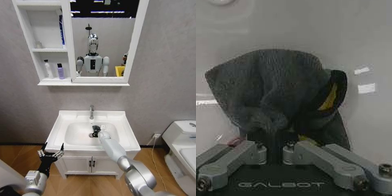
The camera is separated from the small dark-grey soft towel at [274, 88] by 20.5cm.
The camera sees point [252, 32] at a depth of 22.3cm.
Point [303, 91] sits 21.2cm from the camera.
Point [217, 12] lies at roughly 21.2cm from the camera.
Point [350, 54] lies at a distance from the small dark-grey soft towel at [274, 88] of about 6.2cm.
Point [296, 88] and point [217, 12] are 7.8cm apart.
